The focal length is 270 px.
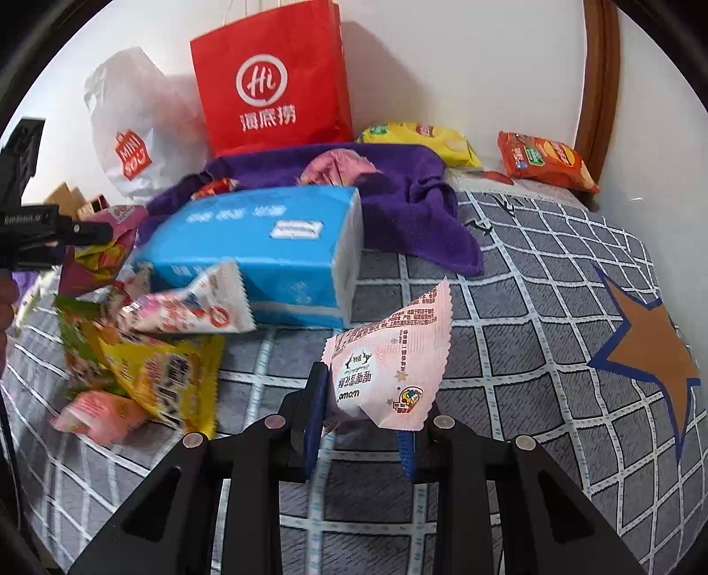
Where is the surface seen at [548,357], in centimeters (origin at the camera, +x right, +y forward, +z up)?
(11.5, 13.4, -3.4)

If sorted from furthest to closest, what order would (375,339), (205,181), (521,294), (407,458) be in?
(205,181), (521,294), (375,339), (407,458)

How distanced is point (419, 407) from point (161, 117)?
51.9 cm

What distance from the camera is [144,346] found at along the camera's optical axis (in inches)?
4.26

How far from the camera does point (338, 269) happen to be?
13.1 centimetres

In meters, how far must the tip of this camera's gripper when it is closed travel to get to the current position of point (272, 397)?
0.050

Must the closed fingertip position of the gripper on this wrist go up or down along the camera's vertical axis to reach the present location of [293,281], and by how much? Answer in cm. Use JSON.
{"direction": "up", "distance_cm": 4.6}

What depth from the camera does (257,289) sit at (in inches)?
5.55

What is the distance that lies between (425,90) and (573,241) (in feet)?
1.136

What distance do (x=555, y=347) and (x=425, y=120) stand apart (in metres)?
0.433

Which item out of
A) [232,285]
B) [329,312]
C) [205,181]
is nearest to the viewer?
[232,285]

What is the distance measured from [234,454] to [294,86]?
1.340 ft

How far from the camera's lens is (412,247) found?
20.2 cm

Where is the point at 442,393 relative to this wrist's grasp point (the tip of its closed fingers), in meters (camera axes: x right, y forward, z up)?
(0.042, 0.002, -0.012)

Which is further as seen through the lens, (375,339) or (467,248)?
(467,248)

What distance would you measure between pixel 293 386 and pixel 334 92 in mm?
359

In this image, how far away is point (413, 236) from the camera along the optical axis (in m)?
0.197

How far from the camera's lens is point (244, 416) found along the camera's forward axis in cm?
12.6

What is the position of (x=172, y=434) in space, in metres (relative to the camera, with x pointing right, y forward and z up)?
(-0.104, 0.112, -0.074)

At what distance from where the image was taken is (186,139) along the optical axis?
0.337 m

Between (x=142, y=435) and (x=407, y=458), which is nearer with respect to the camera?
(x=407, y=458)

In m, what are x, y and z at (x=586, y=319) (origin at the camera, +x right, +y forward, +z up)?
(0.167, 0.150, -0.014)

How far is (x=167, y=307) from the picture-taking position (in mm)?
125

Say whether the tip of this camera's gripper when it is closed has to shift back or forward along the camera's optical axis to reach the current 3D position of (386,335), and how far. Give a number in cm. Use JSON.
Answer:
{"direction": "back", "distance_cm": 3.9}

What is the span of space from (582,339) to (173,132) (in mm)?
583

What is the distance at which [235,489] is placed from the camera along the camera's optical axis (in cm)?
4.7

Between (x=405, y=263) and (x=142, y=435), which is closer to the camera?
(x=142, y=435)
